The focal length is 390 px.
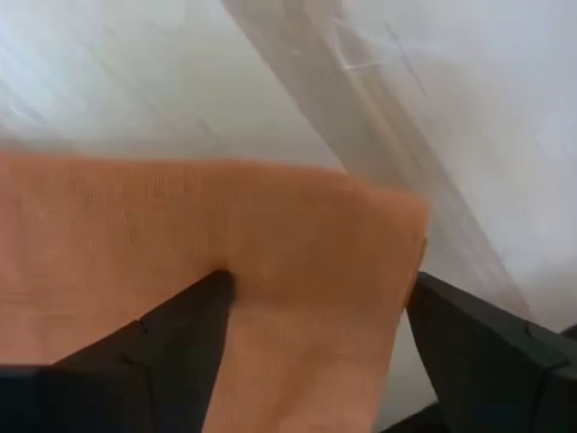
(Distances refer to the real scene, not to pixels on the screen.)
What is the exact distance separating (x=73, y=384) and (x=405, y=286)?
0.086 m

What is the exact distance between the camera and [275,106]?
87mm

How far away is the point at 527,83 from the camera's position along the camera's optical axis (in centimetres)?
9.2

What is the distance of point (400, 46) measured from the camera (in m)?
0.084

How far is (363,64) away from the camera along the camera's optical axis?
85 mm

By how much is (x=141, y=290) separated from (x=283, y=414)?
6.2 centimetres

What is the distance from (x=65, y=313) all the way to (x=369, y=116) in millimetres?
95

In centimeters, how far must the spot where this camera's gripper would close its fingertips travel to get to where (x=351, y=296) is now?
1.0

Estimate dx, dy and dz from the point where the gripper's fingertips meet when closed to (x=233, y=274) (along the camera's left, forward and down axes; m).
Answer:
(0.023, -0.004, -0.004)

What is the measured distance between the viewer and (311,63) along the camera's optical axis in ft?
0.274

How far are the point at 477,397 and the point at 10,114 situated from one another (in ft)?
0.364

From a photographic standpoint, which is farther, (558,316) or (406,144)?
(558,316)

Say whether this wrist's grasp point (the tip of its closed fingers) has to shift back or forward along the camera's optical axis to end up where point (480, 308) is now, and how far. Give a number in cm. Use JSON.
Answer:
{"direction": "back", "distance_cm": 2.8}

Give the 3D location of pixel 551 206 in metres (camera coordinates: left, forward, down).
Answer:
(-0.073, 0.110, -0.003)

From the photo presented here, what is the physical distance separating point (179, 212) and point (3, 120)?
0.138 feet

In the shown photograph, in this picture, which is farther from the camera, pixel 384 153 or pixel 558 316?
pixel 558 316

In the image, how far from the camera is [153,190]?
9.3cm

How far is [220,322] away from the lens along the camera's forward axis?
0.309 feet

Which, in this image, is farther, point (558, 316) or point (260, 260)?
point (558, 316)

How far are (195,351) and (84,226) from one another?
0.147ft

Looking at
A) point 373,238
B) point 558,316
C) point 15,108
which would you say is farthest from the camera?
point 558,316

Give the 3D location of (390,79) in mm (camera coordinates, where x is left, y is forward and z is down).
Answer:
(-23, 87, -30)

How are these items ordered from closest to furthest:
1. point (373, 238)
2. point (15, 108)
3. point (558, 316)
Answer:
point (15, 108), point (373, 238), point (558, 316)

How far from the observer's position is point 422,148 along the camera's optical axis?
0.315 ft

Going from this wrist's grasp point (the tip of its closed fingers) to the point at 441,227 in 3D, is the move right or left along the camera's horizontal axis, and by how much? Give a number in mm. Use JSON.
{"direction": "right", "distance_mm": 34}

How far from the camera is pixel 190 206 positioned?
96mm

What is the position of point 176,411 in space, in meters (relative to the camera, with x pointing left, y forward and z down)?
(0.020, 0.068, 0.035)
